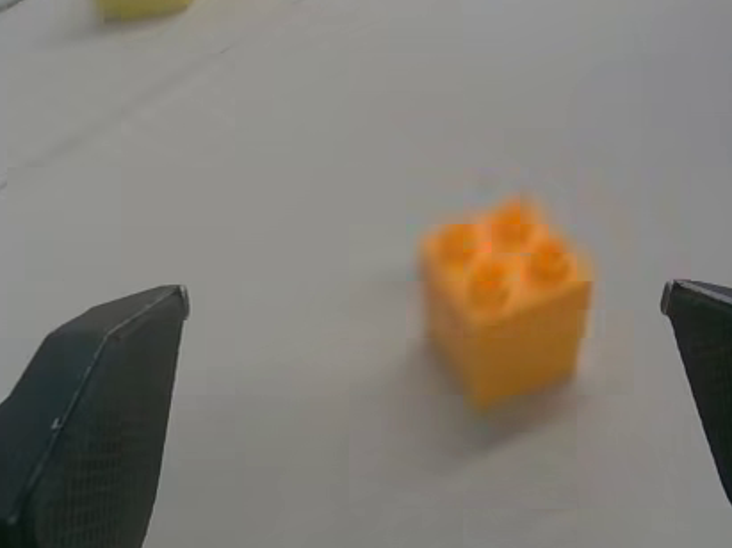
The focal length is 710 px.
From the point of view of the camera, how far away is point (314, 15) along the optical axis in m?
0.35

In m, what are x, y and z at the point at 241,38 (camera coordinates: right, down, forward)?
(-0.061, -0.117, 0.342)

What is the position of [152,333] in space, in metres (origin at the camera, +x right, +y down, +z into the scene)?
(-0.026, 0.007, 0.086)

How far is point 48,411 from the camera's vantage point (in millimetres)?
63

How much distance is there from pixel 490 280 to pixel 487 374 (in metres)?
0.02

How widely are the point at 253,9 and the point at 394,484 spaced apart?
11.16 inches

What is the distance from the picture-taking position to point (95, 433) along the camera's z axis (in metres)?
0.07

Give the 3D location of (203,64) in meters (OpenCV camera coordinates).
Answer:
(-0.076, -0.099, 0.327)

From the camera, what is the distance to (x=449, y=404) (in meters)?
0.17

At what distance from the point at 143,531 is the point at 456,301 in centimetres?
9.7

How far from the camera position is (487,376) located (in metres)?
0.17

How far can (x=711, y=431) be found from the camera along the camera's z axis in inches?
3.52

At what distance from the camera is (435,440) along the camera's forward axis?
167 mm

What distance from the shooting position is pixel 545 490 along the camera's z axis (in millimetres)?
154

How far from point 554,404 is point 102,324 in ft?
0.40

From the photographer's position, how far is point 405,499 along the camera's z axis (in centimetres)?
15.6

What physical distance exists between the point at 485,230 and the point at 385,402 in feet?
0.16
